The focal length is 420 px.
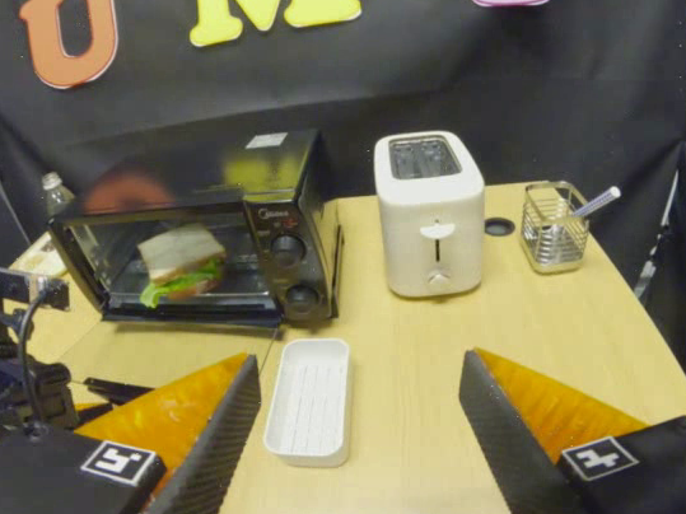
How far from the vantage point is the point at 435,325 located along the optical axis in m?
0.48

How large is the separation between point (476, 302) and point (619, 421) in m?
0.42

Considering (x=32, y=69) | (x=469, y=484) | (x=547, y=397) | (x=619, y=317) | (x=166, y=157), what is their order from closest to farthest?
(x=547, y=397)
(x=469, y=484)
(x=619, y=317)
(x=166, y=157)
(x=32, y=69)

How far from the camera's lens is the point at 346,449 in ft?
1.12

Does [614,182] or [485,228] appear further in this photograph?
[614,182]

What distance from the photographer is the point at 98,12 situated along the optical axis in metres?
0.64

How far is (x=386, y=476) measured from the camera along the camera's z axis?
323 mm

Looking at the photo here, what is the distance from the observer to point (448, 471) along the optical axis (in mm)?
315

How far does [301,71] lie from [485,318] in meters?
0.63

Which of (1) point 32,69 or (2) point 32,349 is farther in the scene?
(1) point 32,69

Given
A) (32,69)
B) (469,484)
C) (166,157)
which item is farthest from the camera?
(32,69)

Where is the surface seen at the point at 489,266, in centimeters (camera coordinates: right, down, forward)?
(20.4, 1.9, 54.4)

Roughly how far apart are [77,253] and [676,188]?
118.1 centimetres

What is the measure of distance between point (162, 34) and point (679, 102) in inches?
46.59

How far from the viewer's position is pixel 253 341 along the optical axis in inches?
19.44

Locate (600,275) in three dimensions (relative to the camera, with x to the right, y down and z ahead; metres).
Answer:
(0.346, 0.041, 0.473)

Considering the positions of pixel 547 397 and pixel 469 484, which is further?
pixel 469 484

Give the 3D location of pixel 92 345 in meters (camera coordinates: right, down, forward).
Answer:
(-0.367, 0.162, 0.509)

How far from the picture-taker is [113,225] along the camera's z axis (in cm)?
50.1

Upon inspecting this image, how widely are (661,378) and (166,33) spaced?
1.08 m

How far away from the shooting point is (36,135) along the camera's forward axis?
84.1 centimetres

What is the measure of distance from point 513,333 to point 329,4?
2.383 ft

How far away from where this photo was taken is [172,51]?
72.2 centimetres
